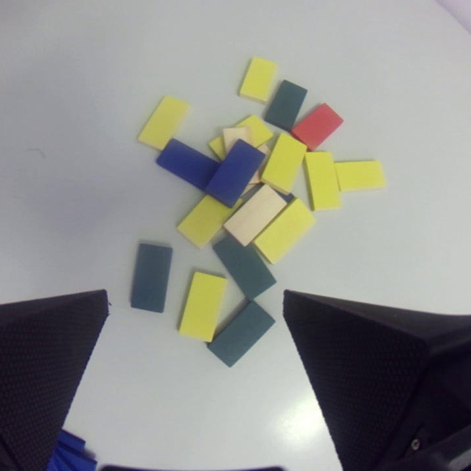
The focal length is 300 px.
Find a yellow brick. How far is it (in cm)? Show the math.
Pixel: (202, 306)
Edge pixels: (194, 338), (211, 274)
Span in the image = √((211 − 194)² + (338 − 274)²) = 66 px
True span ≈ 4.2 cm
Depth = focal length × true span ÷ span in the image = 300 × 4.2 ÷ 66 = 19.1 cm
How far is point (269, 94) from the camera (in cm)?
21.2
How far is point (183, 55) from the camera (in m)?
0.22
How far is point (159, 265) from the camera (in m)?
0.19
